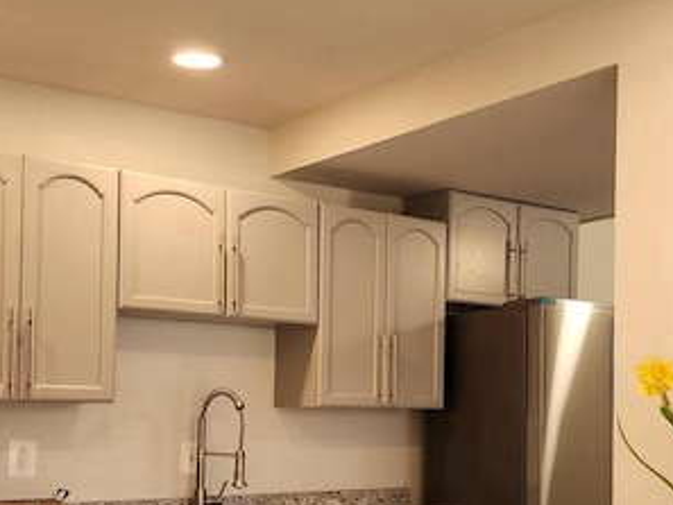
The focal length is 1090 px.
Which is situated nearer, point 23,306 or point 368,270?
point 23,306

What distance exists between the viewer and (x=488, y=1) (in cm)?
295

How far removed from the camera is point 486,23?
3122 mm

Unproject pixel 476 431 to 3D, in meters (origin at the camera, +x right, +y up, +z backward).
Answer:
(0.54, -0.69, -4.18)

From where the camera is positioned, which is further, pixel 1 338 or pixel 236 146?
pixel 236 146

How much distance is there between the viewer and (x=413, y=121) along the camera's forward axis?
140 inches

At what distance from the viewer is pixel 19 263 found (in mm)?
3380

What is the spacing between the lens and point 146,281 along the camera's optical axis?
3.64 meters

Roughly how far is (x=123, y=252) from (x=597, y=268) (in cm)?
307

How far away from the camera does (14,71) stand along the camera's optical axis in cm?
367

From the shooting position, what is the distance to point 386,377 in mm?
4149

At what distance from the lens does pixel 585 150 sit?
12.2 feet

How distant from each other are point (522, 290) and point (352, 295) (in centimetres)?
86

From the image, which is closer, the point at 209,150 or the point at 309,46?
the point at 309,46

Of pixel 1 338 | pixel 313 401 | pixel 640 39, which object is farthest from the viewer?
pixel 313 401

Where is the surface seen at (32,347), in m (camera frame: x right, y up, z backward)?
(-0.94, -0.30, -3.38)

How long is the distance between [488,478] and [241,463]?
36.8 inches

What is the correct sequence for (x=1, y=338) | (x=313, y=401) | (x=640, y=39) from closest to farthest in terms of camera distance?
(x=640, y=39)
(x=1, y=338)
(x=313, y=401)

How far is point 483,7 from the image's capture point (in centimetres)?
300

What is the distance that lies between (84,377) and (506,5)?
1718 mm

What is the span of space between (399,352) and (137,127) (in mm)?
1288

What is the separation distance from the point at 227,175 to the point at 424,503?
5.19 ft

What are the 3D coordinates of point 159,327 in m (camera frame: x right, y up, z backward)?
(-0.64, -0.27, -3.97)
